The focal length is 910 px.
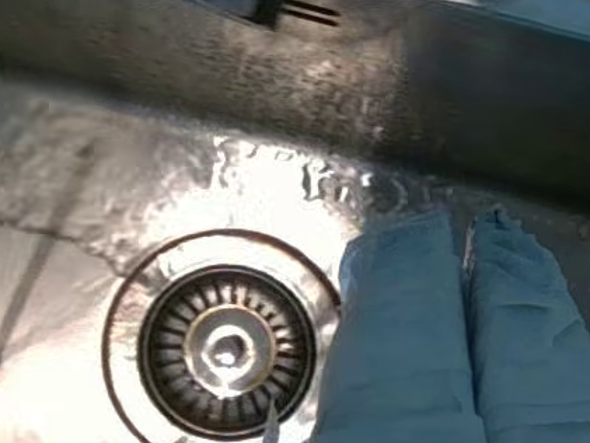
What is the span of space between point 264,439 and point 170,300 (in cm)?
7.5

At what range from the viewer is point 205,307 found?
405mm

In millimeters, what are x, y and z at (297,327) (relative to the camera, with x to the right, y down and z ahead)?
(2, 48, 401)

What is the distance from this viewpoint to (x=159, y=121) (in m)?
0.41

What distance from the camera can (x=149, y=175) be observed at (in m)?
0.41

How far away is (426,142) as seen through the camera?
359 millimetres

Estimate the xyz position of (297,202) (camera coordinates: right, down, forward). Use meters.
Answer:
(0.002, -0.008, 0.407)

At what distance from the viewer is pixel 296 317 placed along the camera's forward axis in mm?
402

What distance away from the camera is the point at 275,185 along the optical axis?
40.8 cm

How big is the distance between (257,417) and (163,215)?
99 mm

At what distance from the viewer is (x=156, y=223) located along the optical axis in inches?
16.10

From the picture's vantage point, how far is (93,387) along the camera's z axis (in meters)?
0.40

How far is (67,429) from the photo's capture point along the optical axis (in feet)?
1.32

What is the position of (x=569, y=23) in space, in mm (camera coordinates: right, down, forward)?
(65, -46, 212)
